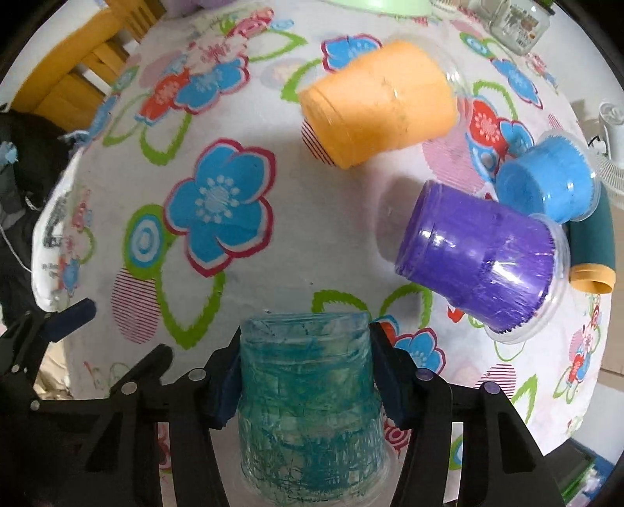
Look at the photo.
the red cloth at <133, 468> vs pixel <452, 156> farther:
red cloth not found
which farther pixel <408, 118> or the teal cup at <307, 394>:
pixel <408, 118>
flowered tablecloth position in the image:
<242, 129>
